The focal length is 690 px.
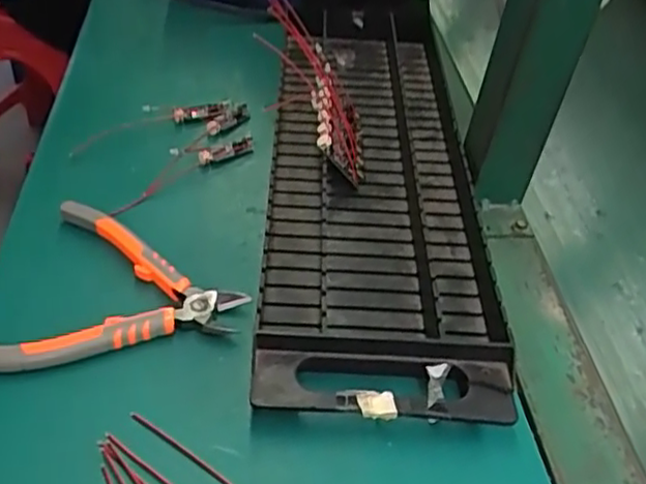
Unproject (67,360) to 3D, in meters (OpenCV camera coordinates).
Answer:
(-0.138, 0.064, 0.365)

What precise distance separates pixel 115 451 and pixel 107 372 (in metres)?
0.052

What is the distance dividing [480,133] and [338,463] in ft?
0.777

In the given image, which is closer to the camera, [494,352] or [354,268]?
[494,352]

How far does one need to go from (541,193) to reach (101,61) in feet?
1.150

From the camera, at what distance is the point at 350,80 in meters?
0.568

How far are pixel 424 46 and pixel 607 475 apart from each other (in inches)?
15.50

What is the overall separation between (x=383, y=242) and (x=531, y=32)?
0.488ft

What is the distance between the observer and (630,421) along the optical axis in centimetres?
37.9

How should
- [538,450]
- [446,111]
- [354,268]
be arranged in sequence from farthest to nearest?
[446,111] → [354,268] → [538,450]

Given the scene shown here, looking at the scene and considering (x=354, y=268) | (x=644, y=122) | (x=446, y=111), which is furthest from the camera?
(x=644, y=122)

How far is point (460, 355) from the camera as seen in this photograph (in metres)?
0.362

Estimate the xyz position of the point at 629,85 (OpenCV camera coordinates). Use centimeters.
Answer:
(25.4, -13.0, 58.4)

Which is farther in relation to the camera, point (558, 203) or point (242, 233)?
point (558, 203)

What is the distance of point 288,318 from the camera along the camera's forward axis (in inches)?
15.70

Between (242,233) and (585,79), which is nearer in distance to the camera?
(242,233)

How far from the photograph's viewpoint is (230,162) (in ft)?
1.615

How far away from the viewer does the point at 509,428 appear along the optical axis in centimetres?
34.7

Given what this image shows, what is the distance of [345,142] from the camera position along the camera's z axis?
48.3 centimetres

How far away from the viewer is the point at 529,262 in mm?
453

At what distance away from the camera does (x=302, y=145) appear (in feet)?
1.682

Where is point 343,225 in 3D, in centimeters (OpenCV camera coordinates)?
(1.3, -1.1, 45.4)
